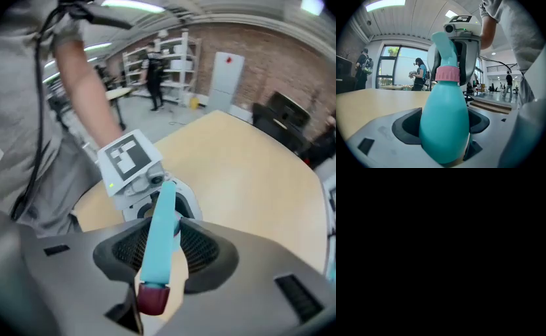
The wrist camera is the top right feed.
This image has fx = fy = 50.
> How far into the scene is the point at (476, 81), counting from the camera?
approximately 325.8 cm
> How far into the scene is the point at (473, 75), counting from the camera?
approximately 313.1 cm
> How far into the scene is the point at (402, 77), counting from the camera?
approximately 174.3 cm
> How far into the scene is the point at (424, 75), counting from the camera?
approximately 117.0 cm
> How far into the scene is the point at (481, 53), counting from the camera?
approximately 200.7 cm
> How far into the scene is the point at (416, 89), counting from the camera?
approximately 113.0 cm
